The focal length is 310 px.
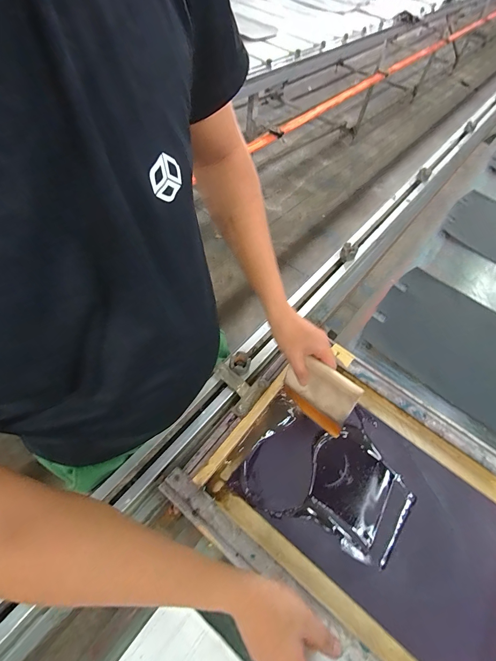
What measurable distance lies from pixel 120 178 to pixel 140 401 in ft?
0.72

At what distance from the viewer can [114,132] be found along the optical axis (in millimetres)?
187

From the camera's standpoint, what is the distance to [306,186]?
2244 mm

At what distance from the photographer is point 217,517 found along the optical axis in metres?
0.44

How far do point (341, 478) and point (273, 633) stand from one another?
0.23m

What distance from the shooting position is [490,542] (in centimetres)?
47.7

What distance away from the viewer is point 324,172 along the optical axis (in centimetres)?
242.0

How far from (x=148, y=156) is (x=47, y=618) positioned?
0.55 meters

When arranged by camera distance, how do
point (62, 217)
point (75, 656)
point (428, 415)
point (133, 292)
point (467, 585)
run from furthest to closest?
point (428, 415) > point (467, 585) > point (75, 656) > point (133, 292) > point (62, 217)

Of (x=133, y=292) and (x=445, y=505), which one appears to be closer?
(x=133, y=292)

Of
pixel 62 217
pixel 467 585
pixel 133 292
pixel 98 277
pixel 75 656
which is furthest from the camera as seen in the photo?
pixel 467 585

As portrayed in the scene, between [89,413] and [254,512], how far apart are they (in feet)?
1.00

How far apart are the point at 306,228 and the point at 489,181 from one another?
1143 millimetres

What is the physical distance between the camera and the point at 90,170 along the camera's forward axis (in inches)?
7.24

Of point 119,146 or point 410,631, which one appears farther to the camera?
point 410,631

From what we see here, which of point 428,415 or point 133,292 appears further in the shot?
point 428,415

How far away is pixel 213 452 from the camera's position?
0.50m

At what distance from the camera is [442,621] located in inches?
16.56

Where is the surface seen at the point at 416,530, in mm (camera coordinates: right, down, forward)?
(259, 308, 482)

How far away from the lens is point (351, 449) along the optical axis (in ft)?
1.76

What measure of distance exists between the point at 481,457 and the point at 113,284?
0.62m

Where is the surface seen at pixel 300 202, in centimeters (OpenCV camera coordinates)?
(36.3, -88.9, 218.0)

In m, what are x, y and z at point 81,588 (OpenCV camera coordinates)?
(-0.142, 0.220, 0.267)
